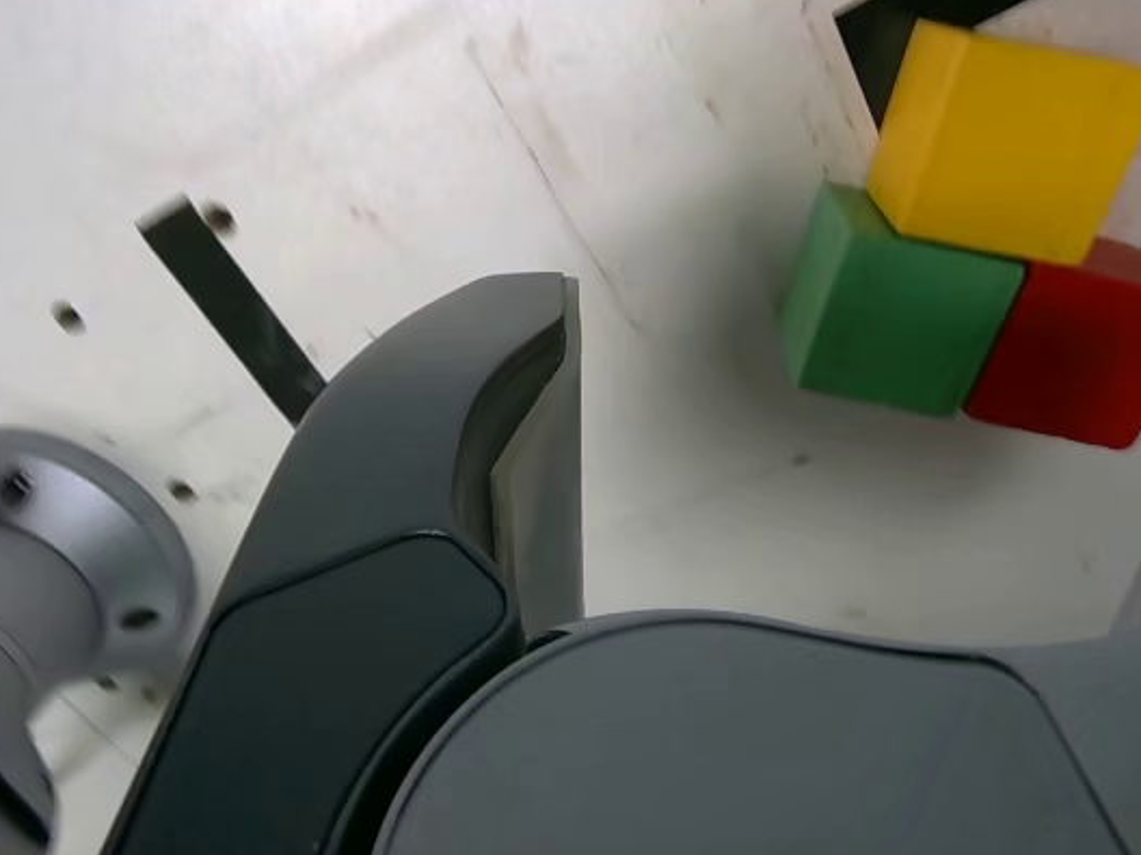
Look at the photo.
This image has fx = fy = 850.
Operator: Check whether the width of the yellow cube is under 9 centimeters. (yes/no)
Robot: yes
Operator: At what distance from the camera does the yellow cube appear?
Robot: 17.3 centimeters
